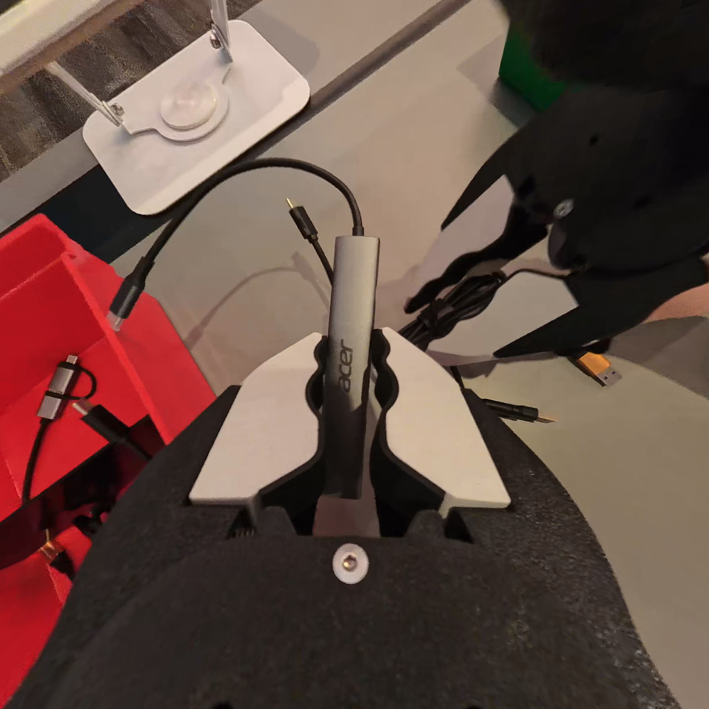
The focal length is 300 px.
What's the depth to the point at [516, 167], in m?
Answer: It's 0.133 m away.
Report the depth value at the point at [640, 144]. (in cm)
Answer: Somewhere near 9.7 cm.
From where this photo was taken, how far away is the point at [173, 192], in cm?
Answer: Depth: 30.1 cm.
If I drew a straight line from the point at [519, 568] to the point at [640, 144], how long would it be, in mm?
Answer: About 132 mm apart.
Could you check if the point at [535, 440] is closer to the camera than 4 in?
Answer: Nope.
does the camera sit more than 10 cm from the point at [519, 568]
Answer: Nope.
